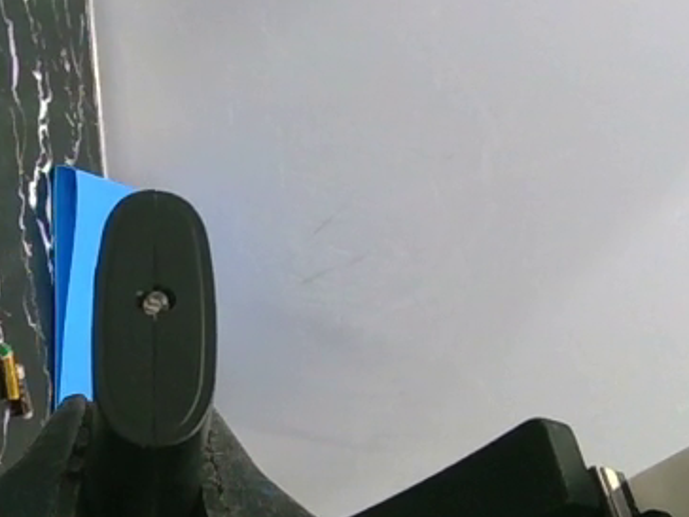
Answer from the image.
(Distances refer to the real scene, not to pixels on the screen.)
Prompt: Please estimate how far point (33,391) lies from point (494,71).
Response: About 473 mm

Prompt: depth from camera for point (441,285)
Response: About 801 mm

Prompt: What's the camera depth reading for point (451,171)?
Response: About 778 mm

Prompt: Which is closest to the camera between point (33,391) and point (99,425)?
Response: Point (99,425)

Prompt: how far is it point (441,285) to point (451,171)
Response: About 105 mm

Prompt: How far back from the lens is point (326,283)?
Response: About 816 mm

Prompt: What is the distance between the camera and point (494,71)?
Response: About 756 mm

